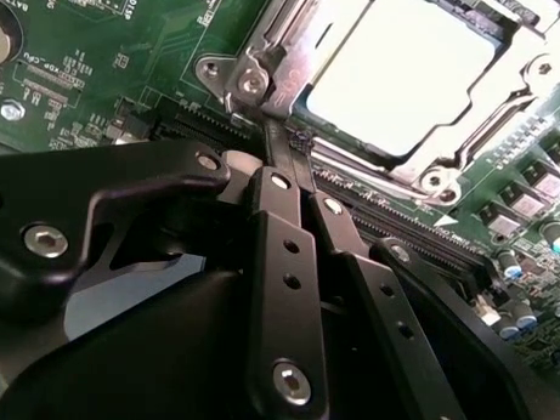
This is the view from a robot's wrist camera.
- Answer this for the image: the spot at [29, 213] closer to the camera than the spot at [488, 94]? Reply YES or NO.
- YES
- Which object has the greater depth, the spot at [232, 155] or the spot at [379, 200]?
- the spot at [379, 200]
- Compared to the spot at [378, 92], how much farther from the lens is the spot at [555, 389]? Round it.
- 4 inches
- what is distance of the spot at [493, 347] to the camera
Round it.
- 4 inches
- Please determine how far apart the spot at [379, 200] and the spot at [555, 389] are. Round it.
- 6 inches
